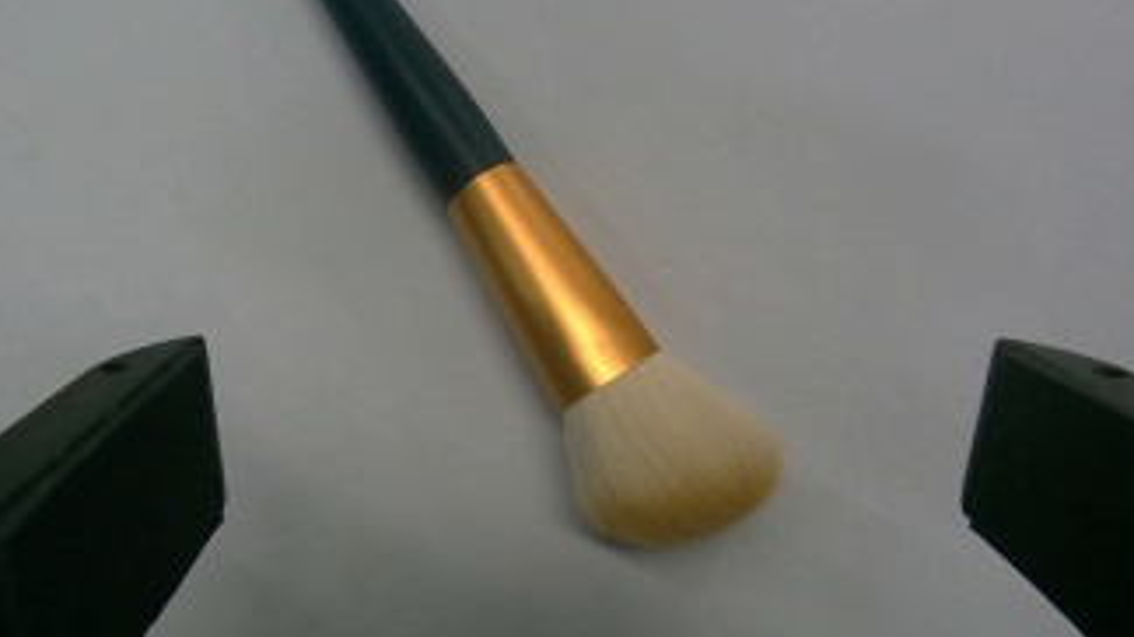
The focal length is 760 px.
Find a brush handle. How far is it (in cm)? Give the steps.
Pixel: (453, 141)
Opposite edges: (359, 55), (412, 21)
Size in the image = √((412 − 359)² + (55 − 21)²) = 63 px
True size ≈ 1.3 cm
Depth = focal length × true size / size in the image = 760 × 1.3 / 63 = 15.7 cm
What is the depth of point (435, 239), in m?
0.160
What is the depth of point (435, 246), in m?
0.159
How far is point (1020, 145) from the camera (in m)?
0.157
